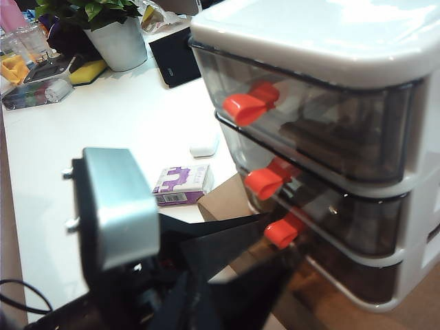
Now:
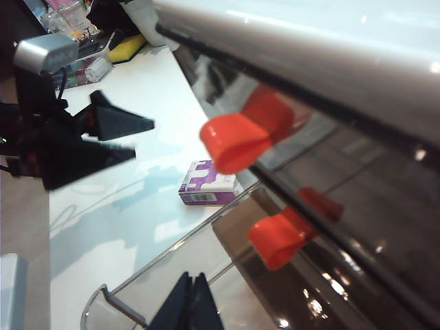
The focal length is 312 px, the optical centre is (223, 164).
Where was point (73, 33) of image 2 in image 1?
[29, 55]
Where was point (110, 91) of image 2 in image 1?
[72, 110]
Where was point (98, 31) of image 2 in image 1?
[58, 54]
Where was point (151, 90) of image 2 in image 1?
[116, 110]
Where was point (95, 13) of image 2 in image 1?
[57, 38]
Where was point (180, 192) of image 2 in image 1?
[154, 193]
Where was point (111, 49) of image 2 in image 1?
[71, 71]
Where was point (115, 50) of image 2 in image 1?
[76, 73]
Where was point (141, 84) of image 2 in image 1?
[105, 104]
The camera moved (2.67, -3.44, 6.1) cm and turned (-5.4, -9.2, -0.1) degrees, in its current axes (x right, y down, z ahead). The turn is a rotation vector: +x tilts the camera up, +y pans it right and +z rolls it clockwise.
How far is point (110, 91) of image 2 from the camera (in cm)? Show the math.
In image 1: (72, 110)
Lens distortion: small
Without the rotation = (72, 110) rotated by (5.4, 9.2, 0.1) degrees = (128, 83)
Parallax in x = 128 - 110 = 18 px
Pixels from centre = 128 - 223 = -95 px
Depth = (focal length * move right - pixels from centre * move ahead) / parallax = (312 * 2.67 - (-95) * 6.1) / 18 = (833.04 - (-579.5)) / 18 = 1412.54 / 18 = 78.5 cm
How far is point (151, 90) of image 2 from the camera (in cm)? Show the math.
In image 1: (116, 110)
Lens distortion: small
Without the rotation = (116, 110) rotated by (5.4, 9.2, 0.1) degrees = (168, 82)
Parallax in x = 168 - 151 = 17 px
Pixels from centre = 168 - 223 = -55 px
Depth = (focal length * move right - pixels from centre * move ahead) / parallax = (312 * 2.67 - (-55) * 6.1) / 17 = (833.04 - (-335.5)) / 17 = 1168.54 / 17 = 68.7 cm
